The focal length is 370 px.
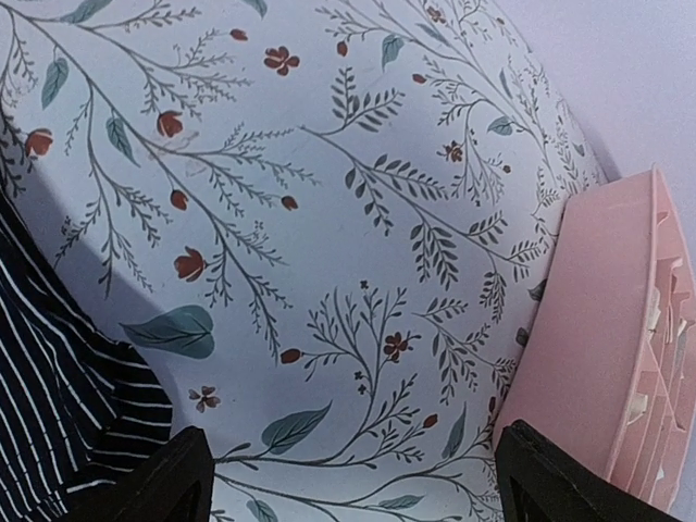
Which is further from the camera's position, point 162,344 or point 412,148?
point 412,148

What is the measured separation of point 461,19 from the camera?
22.6 centimetres

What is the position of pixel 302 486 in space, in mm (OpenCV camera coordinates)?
(-20, 97, 137)

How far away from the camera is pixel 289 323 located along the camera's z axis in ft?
0.468

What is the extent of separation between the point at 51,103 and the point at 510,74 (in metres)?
0.294

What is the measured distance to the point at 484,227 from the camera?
0.676ft

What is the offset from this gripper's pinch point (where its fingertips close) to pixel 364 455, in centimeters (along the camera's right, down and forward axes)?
(0.6, 3.7, 5.9)

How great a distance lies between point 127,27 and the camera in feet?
0.382

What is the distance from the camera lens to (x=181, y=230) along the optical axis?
0.410 feet

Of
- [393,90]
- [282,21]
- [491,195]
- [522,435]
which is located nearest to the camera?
[522,435]

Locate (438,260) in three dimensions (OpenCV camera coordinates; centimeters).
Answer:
(4.5, 0.1, 18.5)

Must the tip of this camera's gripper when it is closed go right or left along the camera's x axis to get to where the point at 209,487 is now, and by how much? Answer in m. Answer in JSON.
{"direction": "left", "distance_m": 0.044}

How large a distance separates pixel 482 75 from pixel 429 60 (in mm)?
53

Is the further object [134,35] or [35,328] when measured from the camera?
[134,35]

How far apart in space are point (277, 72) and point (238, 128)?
35 millimetres

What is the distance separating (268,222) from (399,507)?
0.154 m

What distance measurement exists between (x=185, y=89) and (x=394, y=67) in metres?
0.113

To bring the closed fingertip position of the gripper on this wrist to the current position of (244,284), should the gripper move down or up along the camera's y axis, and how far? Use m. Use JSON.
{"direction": "up", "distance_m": 0.042}

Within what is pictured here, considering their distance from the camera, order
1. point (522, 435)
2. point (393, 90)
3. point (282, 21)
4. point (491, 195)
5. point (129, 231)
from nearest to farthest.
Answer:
point (522, 435), point (129, 231), point (282, 21), point (393, 90), point (491, 195)

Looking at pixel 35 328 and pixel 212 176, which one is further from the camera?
pixel 212 176

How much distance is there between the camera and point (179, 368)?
0.393 feet

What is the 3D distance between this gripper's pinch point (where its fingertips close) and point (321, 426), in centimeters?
5.6

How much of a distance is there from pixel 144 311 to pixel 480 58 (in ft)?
0.850

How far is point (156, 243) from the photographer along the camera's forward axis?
120 millimetres

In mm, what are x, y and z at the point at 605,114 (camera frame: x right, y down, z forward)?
(249, -140, 283)

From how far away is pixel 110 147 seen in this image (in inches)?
4.45

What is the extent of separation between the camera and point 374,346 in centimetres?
16.1
